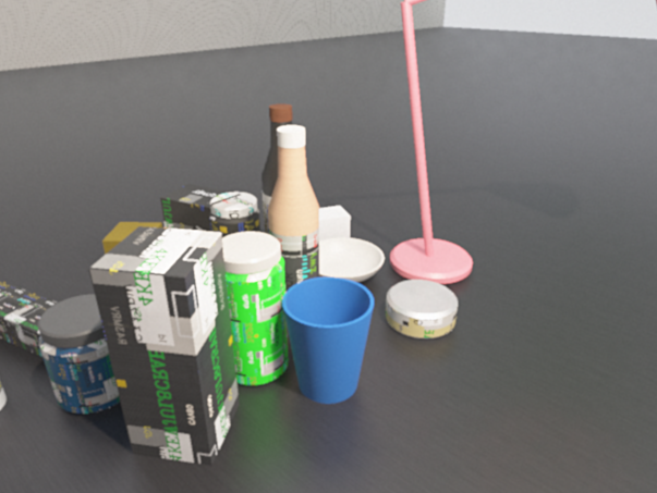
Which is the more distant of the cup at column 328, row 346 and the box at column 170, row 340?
The cup is further.
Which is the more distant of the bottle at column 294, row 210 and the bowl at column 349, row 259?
The bowl is further.
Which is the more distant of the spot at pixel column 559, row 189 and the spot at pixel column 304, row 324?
The spot at pixel column 559, row 189 is further.
